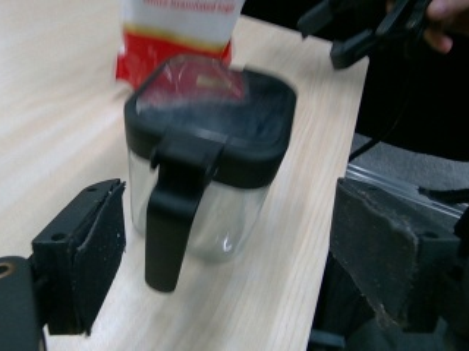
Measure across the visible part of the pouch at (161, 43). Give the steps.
True size ~ 9.1 cm
Endpoints: (123, 43), (230, 43)
Apparent size = 230 - 123 = 107 px
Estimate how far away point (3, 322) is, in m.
0.05
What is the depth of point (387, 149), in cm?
137.6
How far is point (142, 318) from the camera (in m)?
0.16
